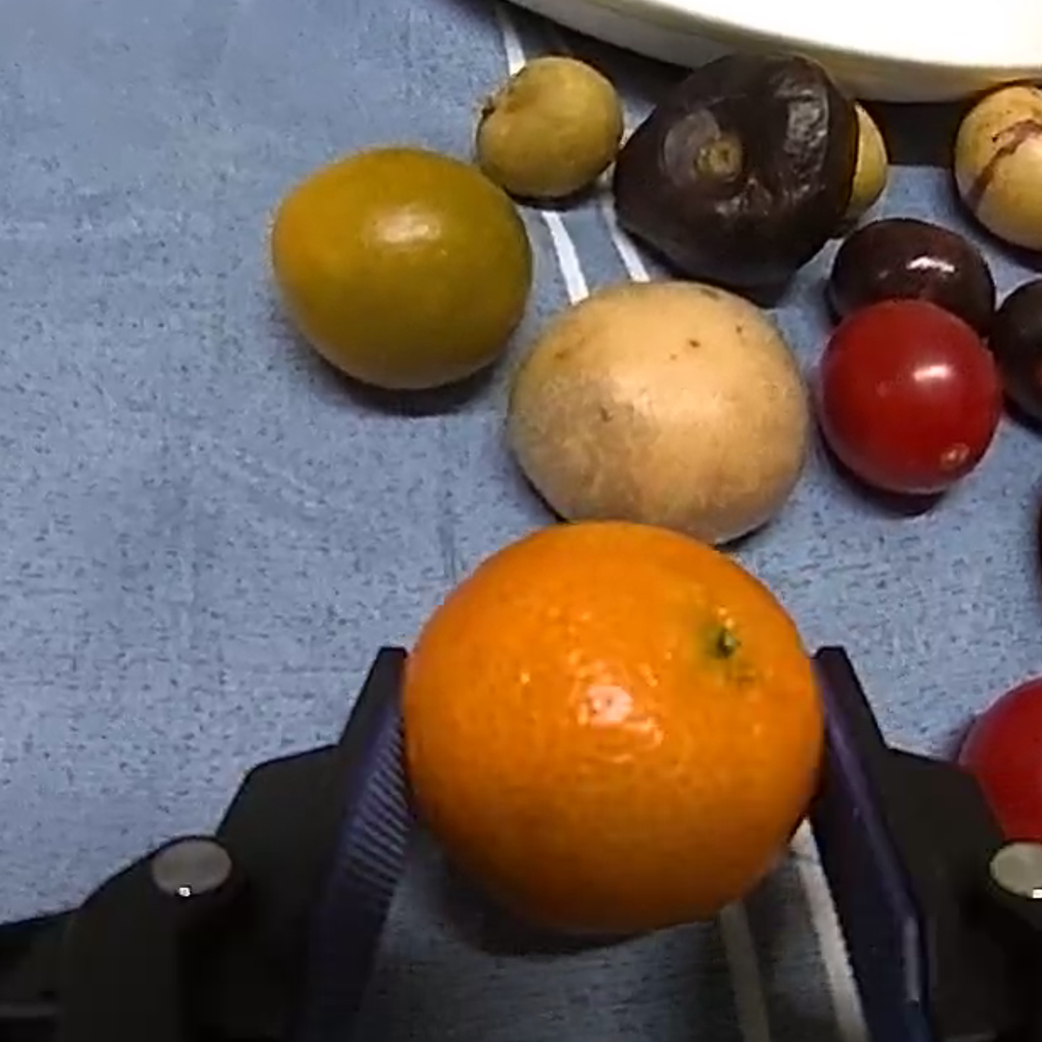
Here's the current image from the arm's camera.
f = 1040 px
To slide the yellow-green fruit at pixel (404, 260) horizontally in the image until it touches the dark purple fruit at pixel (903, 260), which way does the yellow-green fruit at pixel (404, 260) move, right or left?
Right
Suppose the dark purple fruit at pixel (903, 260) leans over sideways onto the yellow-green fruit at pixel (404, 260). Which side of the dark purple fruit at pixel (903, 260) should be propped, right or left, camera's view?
Left
